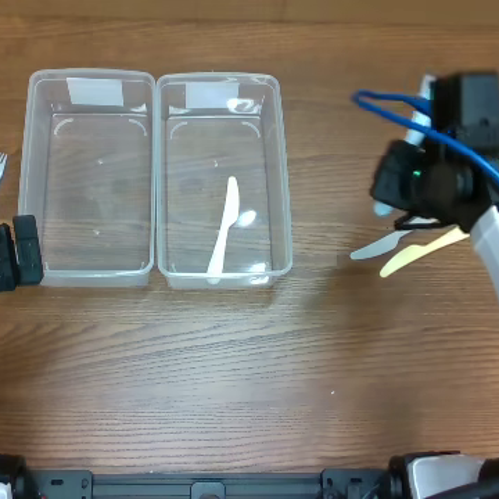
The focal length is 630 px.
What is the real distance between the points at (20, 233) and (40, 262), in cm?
3.4
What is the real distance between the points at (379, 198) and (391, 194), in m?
0.01
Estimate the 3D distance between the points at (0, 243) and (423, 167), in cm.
41.3
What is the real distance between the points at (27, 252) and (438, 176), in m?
0.38
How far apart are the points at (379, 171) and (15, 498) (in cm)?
52.3
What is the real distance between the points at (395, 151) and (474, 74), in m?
0.14
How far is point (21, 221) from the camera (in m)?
0.61
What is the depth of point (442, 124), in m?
0.57
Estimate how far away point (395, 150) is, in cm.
66.4
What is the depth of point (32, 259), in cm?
61.4
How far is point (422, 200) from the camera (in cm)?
62.4
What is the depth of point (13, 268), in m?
0.59
